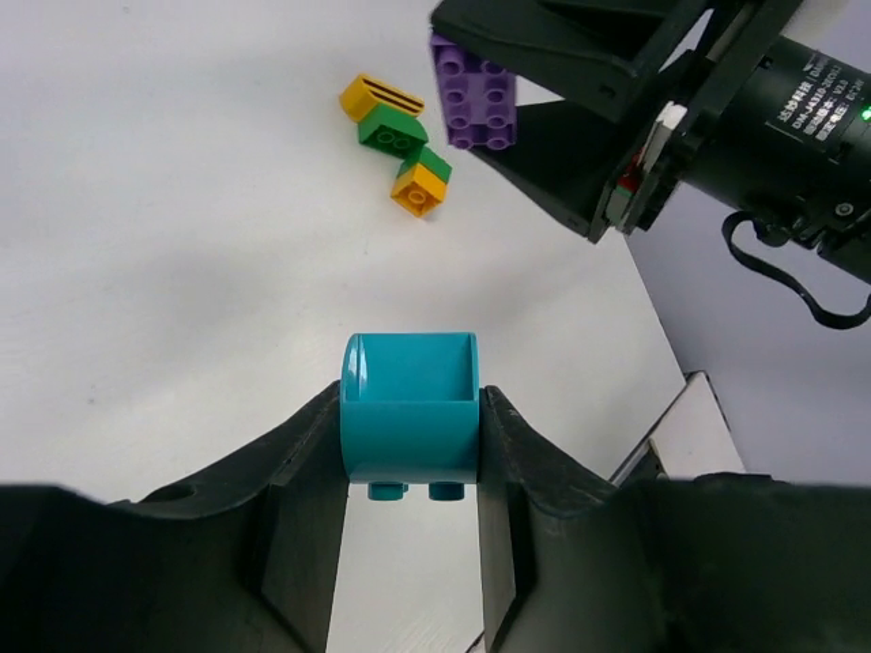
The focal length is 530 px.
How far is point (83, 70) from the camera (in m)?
0.300
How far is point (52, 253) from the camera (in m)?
0.269
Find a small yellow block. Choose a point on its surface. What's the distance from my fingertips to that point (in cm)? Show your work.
Where the fingertips would meet: pixel (410, 395), depth ≈ 14.9 cm
Small yellow block: pixel (418, 191), depth ≈ 41.7 cm
Forward = object depth − fingertip depth = 41.7 − 14.9 = 26.8 cm
Right of the fingertips ≈ -0.4 cm
Down from the fingertips ≈ -13.0 cm
Distance = √(forward² + right² + down²) = √(26.8² + (-0.4)² + (-13.0)²) = 29.8 cm
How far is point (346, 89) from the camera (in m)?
0.411
